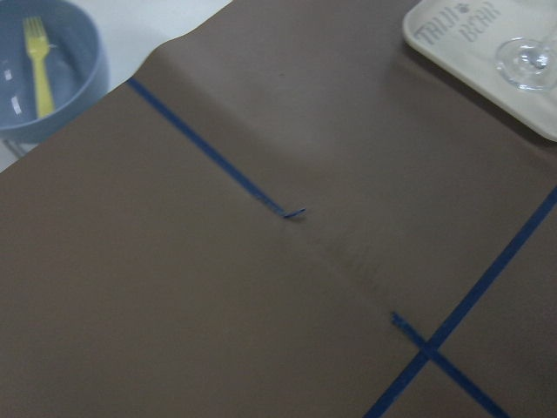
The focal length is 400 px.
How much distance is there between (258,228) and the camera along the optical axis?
1.155 ft

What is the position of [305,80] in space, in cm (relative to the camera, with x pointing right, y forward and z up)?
(2.8, 41.4, 13.4)

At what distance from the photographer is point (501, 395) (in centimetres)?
30.3

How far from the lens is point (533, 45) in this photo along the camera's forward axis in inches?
16.87

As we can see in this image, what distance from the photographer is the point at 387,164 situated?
0.38 metres

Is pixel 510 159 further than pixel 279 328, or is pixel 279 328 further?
pixel 510 159

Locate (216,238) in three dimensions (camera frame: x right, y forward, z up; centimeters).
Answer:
(-5.4, 34.8, -2.3)

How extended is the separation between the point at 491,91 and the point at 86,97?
1.316 ft

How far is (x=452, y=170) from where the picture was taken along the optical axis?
1.229ft

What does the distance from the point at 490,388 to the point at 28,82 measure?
1.723 ft

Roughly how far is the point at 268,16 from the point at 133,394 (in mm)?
394

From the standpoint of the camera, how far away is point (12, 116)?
1.372ft

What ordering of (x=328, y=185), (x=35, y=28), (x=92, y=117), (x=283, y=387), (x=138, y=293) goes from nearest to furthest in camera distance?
1. (x=283, y=387)
2. (x=138, y=293)
3. (x=328, y=185)
4. (x=92, y=117)
5. (x=35, y=28)

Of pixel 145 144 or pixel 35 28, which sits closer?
pixel 145 144

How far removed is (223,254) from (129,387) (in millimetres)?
122

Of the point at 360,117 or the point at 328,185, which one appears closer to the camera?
the point at 328,185

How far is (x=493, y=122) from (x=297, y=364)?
0.29 meters

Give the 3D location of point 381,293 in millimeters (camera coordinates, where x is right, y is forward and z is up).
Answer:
(84, 332, -68)

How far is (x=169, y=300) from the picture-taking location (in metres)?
0.33

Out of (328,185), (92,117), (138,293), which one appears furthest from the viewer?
(92,117)

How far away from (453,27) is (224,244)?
1.122ft

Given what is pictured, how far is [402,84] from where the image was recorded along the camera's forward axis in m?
0.41

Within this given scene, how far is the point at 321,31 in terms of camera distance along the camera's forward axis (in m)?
0.44
